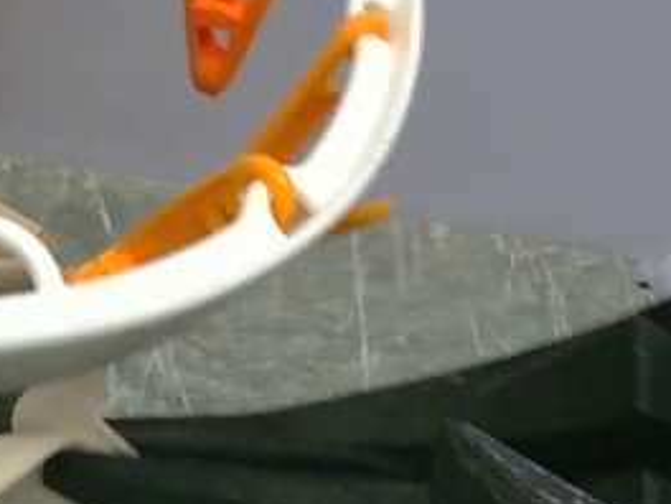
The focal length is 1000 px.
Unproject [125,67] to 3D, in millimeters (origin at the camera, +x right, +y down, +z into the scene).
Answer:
(-145, -127, 680)

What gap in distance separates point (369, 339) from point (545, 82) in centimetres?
24.4

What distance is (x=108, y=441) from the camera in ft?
0.66

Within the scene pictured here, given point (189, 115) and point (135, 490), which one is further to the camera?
point (189, 115)

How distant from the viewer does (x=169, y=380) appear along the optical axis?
654 millimetres

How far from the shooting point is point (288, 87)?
739 mm

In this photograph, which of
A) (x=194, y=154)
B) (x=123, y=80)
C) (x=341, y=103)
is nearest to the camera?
(x=341, y=103)

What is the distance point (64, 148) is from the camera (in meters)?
0.72

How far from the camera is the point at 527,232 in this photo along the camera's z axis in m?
0.98

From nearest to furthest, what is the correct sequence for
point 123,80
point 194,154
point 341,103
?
point 341,103 < point 123,80 < point 194,154

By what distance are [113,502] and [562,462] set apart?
3.52 inches

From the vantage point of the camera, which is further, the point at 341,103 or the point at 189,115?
the point at 189,115

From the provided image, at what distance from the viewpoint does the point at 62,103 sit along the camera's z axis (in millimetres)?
687

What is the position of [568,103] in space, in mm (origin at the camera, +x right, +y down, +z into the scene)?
(183, -119, 849)

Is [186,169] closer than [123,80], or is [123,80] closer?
[123,80]

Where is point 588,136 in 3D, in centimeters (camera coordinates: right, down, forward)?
(20.9, -9.6, 89.1)

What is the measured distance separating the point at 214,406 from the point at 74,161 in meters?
0.22

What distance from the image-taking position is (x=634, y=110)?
88.3 cm

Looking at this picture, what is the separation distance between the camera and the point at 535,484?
0.382 feet

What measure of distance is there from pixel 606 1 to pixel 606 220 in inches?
11.35

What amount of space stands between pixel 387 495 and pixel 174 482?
4.2 centimetres

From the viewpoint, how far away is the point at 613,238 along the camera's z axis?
1.04 metres

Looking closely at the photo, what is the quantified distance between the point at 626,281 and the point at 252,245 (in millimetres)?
911
